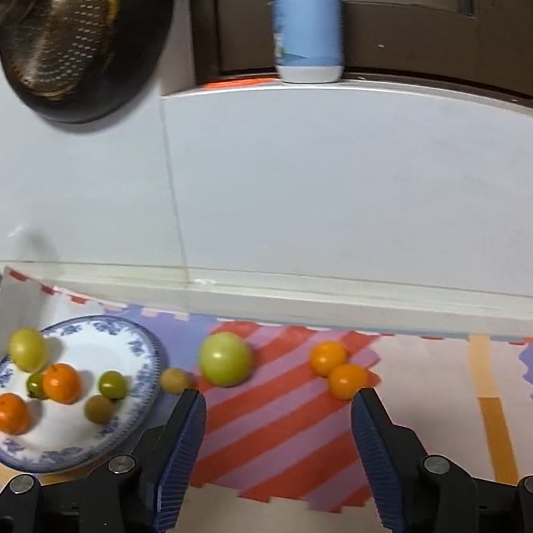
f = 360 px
Question: Do you know how wide the green fruit at (226, 360) is? Reply in plain English.
Answer: The estimated width of the green fruit at (226, 360) is 4.8 cm.

Question: between the green fruit at (226, 360) and the blue-patterned white plate which is further from camera
Reply in plain English.
Answer: Between the green fruit at (226, 360) and the blue-patterned white plate, the object deeper in the scene is the blue-patterned white plate.

